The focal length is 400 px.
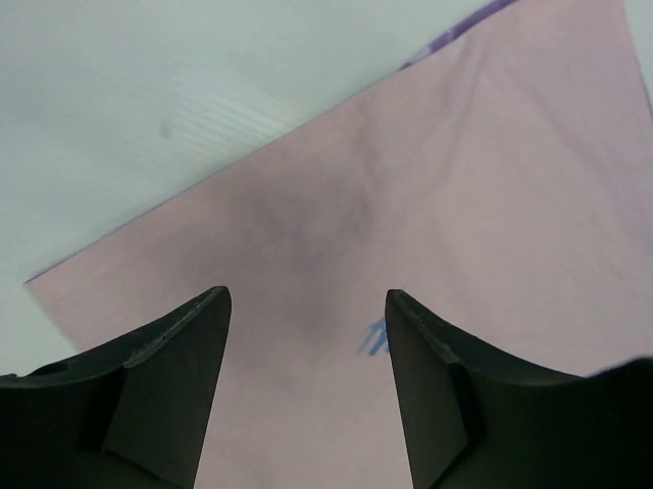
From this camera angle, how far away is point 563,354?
0.994 ft

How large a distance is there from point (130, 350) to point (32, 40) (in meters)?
0.206

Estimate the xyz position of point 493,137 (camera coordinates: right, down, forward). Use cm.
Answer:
(11.3, -7.5, 26.1)

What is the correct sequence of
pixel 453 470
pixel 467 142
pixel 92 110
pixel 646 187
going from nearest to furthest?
pixel 453 470 → pixel 92 110 → pixel 467 142 → pixel 646 187

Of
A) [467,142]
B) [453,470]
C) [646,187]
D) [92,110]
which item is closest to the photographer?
[453,470]

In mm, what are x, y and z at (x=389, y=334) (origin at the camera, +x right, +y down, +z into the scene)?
(24, 30, 142)

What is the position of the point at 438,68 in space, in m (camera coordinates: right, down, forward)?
(0.072, -0.113, 0.246)

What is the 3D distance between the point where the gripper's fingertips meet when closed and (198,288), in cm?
11.3

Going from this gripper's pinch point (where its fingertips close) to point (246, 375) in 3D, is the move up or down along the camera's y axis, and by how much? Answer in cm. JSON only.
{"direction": "down", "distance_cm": 6.3}

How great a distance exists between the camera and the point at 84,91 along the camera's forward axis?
0.211 meters

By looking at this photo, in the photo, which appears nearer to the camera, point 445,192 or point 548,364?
point 445,192

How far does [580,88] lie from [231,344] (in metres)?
0.289

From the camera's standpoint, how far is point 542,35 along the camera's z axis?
0.256 m

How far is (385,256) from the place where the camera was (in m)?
0.259

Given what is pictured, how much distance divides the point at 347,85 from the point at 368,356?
0.570 feet

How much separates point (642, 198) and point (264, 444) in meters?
0.327

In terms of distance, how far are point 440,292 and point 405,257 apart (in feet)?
0.121

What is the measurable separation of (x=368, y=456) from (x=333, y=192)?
0.189 meters

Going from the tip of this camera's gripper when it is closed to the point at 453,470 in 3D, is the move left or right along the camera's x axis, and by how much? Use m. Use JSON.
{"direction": "right", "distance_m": 0.031}

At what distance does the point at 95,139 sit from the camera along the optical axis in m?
0.216

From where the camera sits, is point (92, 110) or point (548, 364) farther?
point (548, 364)

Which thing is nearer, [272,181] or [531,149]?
[272,181]

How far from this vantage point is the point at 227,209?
0.235 meters

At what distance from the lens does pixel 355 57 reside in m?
0.236

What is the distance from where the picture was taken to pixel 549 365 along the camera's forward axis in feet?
0.989

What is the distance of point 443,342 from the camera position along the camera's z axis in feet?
0.297

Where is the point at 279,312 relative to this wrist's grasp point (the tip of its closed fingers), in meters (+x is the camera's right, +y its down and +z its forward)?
(-0.022, 0.022, 0.102)
